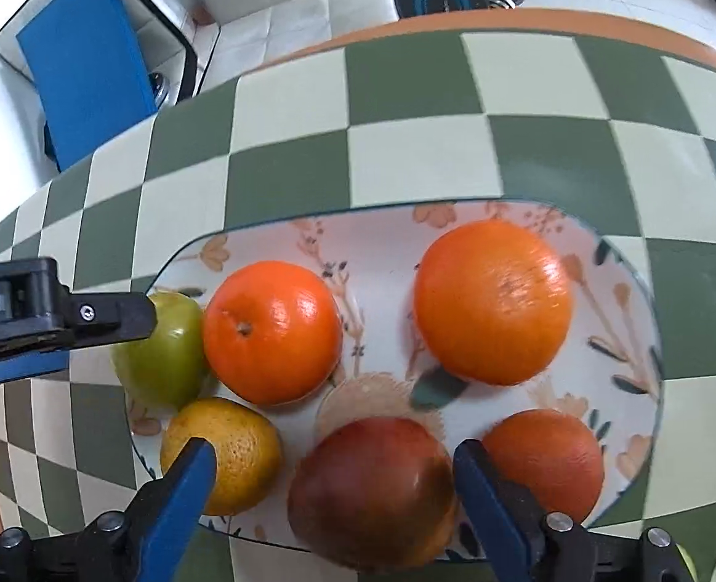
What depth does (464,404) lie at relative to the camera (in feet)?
0.534

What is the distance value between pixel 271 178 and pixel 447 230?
0.369 ft

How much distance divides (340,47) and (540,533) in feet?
0.923

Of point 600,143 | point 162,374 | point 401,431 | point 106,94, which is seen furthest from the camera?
point 106,94

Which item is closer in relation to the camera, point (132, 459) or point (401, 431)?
point (401, 431)

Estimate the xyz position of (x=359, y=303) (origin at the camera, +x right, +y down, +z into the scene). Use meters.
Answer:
(0.001, 0.006, 0.183)

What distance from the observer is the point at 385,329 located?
17.8 centimetres

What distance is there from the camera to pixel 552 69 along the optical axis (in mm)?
190

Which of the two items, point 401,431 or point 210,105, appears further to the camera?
point 210,105

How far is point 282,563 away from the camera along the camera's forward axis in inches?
6.80

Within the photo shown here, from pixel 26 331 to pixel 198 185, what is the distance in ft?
0.605

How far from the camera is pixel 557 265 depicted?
12.5 centimetres

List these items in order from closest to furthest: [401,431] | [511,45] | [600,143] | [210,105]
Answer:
[401,431] → [600,143] → [511,45] → [210,105]

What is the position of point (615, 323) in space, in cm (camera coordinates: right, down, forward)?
(11.7, 1.0, 14.3)

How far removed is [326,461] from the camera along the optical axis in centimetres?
11.8

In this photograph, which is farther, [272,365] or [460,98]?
[460,98]

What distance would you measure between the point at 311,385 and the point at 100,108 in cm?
83.4

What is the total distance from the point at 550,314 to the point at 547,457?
48 millimetres

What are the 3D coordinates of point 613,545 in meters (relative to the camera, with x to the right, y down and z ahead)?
(0.061, 0.055, 0.058)

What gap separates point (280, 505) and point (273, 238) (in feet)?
0.440

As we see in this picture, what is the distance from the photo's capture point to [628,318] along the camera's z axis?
5.41 inches

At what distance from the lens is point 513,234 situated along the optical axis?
12.9 centimetres

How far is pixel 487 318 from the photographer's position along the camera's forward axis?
122 millimetres
